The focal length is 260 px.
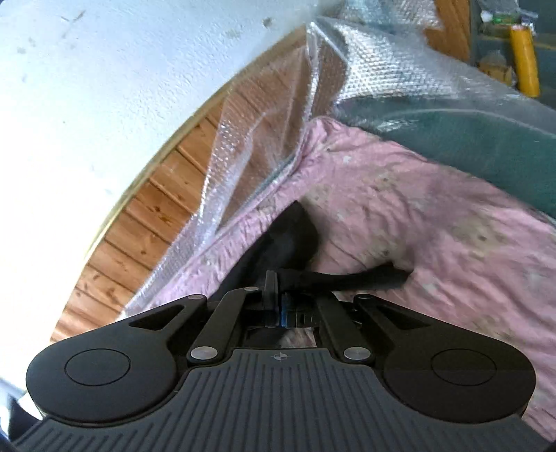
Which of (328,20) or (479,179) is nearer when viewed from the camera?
(479,179)

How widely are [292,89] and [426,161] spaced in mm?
315

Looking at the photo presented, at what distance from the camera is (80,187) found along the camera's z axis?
0.42 m

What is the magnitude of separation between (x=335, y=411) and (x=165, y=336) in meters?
0.05

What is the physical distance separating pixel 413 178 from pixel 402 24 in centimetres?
35.8

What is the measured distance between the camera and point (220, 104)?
1.559ft

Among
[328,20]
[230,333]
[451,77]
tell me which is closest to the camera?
[230,333]

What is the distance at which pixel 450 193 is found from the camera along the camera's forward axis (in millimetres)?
286

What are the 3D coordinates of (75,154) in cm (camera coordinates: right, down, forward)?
(-42.2, -13.4, 38.7)

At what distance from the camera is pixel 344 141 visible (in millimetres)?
477

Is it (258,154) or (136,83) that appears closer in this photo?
(136,83)

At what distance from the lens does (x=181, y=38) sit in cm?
38.2

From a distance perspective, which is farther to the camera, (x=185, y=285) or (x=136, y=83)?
(x=185, y=285)

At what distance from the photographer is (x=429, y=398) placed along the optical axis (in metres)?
0.04

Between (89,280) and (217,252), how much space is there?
1.170 feet

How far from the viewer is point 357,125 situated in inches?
18.89

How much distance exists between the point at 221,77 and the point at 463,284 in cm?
53.1

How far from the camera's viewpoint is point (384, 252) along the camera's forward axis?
1.007 feet

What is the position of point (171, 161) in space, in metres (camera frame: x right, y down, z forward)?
(-0.229, -0.122, 0.490)

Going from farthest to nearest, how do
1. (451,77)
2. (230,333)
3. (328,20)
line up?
(328,20)
(451,77)
(230,333)

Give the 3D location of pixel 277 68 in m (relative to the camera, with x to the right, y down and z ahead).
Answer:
(-0.012, -0.317, 0.473)

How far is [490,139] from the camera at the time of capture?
0.28 meters

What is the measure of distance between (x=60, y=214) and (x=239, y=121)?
45.3 centimetres
